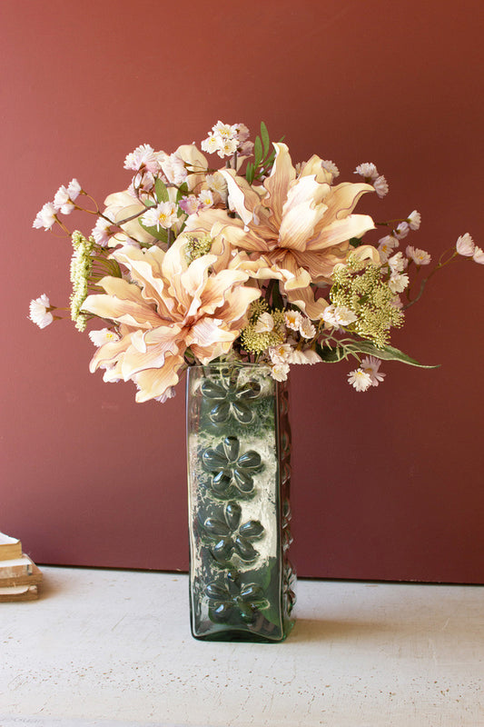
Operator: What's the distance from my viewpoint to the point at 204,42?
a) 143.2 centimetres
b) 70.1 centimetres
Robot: a
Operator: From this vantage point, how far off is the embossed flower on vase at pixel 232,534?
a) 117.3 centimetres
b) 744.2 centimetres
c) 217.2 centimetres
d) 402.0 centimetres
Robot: a
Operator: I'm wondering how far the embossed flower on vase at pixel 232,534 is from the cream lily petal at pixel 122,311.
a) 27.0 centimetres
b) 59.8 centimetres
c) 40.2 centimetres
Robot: a
